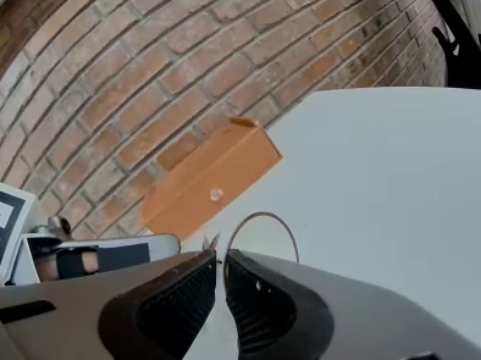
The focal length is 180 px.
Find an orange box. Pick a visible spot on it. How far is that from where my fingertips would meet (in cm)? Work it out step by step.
Where the fingertips would meet: pixel (205, 248), depth ~ 10.7 cm
Orange box: pixel (213, 173), depth ~ 27.5 cm
Ahead = object depth - fingertip depth = 27.5 - 10.7 = 16.8 cm
Right of the fingertips ~ 0.0 cm
Down from the fingertips ~ -3.5 cm
Distance = sqrt(ahead**2 + right**2 + down**2) = sqrt(16.8**2 + 0.0**2 + (-3.5)**2) = 17.2 cm
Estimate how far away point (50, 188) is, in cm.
35.8
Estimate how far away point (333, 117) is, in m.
0.278
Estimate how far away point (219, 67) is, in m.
0.372
